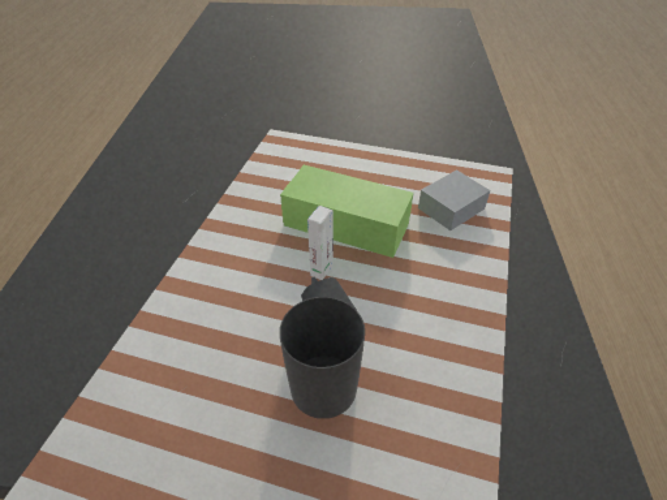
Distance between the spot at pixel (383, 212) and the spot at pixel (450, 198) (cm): 9.8
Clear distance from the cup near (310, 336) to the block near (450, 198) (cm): 22.0
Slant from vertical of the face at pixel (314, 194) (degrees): 90
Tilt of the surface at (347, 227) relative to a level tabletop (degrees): 90
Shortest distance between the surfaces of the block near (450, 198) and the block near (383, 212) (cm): 2.9
